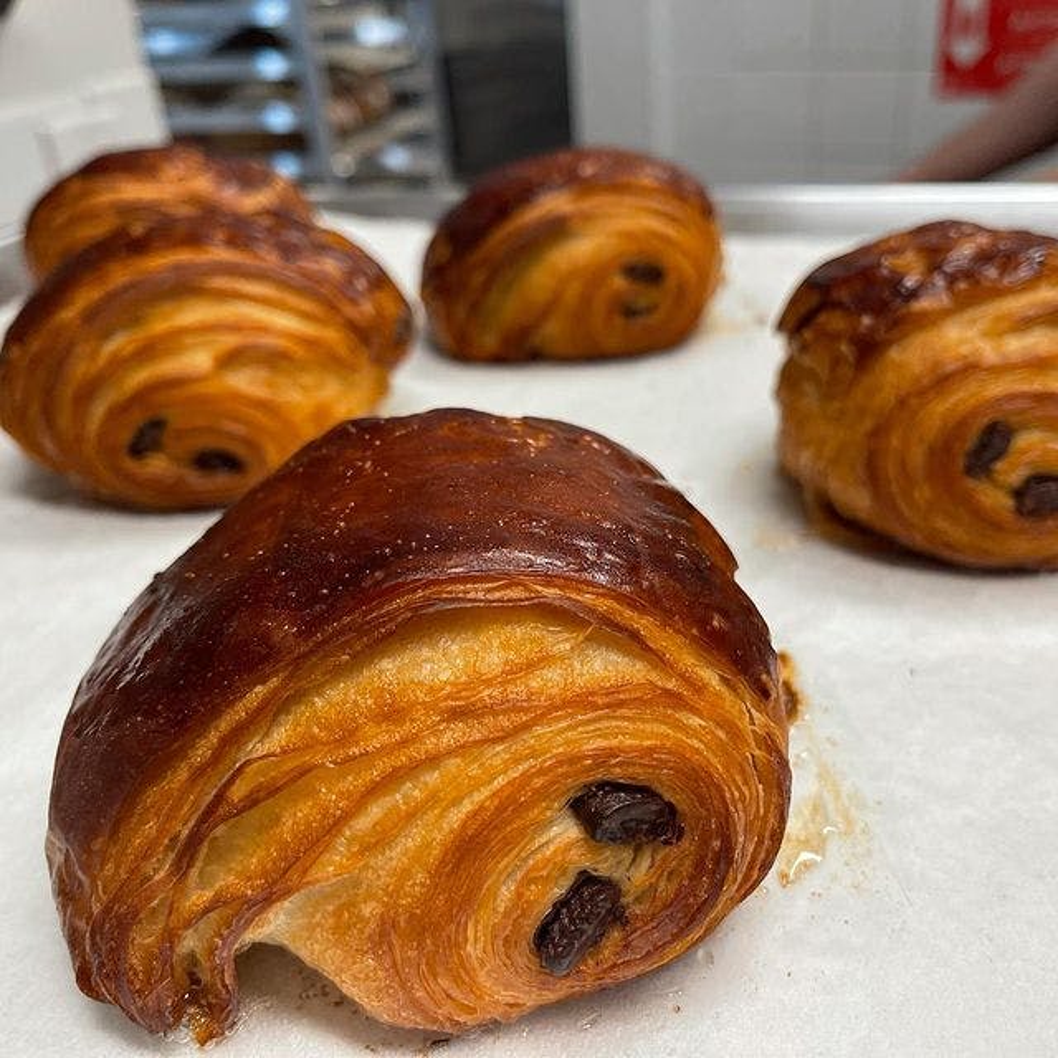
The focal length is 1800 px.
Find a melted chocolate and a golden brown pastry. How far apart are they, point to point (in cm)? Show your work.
Melted chocolate: pixel (627, 814), depth ~ 21.1 cm
Golden brown pastry: pixel (420, 733), depth ~ 20.7 cm
Gap across the image ~ 2.6 cm
Depth gap = 21.1 - 20.7 = 0.4 cm
Straight-line distance = sqrt(gap across the image**2 + depth gap**2) = sqrt(2.6**2 + 0.4**2) = 2.6 cm
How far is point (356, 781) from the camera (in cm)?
20.8
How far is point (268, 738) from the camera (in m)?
0.209
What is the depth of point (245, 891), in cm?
21.0
